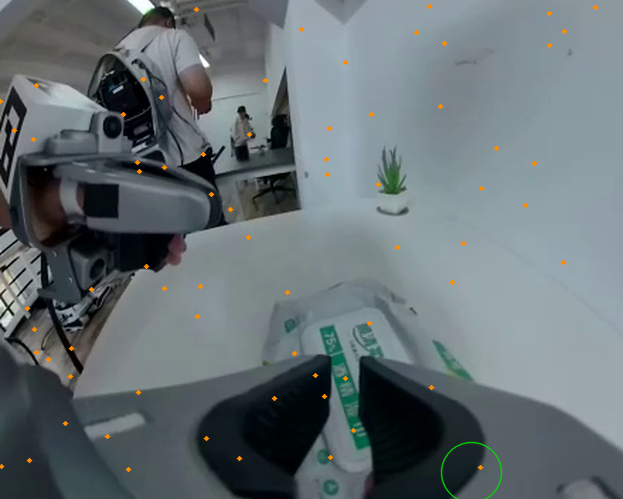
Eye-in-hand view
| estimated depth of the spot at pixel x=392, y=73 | 42.9 centimeters |
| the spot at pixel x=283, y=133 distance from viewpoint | 285.1 centimeters |
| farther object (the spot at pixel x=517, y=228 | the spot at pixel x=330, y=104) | the spot at pixel x=330, y=104 |
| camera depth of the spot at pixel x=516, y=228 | 23.2 centimeters |
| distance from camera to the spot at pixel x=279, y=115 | 273.8 centimeters |
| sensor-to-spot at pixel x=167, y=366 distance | 18.9 centimeters |
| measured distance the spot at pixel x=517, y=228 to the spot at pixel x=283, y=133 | 316.0 centimeters |
